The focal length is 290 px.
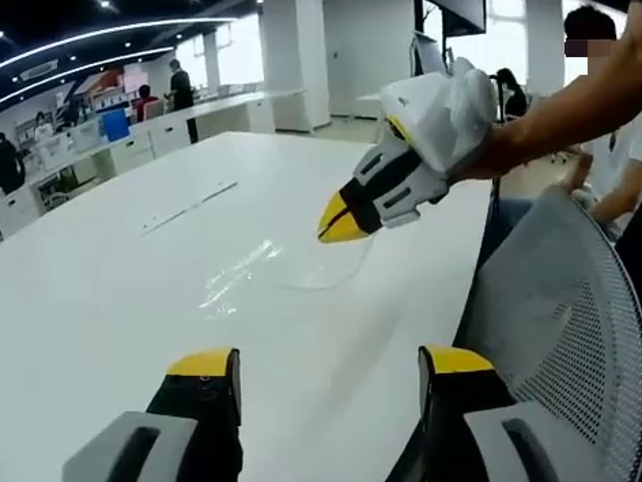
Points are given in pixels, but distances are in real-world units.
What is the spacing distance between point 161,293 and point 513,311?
46.3cm

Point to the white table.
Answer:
(60, 324)

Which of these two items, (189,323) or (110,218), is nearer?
(189,323)

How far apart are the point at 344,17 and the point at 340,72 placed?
1.049 meters

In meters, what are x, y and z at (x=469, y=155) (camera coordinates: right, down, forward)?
(0.111, -0.061, 0.188)

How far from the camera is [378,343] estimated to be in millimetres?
299

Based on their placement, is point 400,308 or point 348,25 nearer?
point 400,308

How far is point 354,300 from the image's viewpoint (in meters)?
0.360

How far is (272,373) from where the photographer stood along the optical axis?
0.907 feet

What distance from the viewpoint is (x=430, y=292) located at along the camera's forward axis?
35.6 cm

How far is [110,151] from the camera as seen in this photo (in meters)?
1.692

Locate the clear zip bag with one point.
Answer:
(276, 274)

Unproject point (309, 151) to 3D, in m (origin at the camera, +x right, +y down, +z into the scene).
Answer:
(-0.038, -0.287, 0.902)

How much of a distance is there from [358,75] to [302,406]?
4990 millimetres

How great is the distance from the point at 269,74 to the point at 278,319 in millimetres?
4538

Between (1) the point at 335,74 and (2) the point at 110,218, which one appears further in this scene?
(1) the point at 335,74

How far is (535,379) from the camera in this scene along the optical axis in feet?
0.557

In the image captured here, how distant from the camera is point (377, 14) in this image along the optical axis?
3.517 metres

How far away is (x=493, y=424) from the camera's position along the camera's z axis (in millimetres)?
52
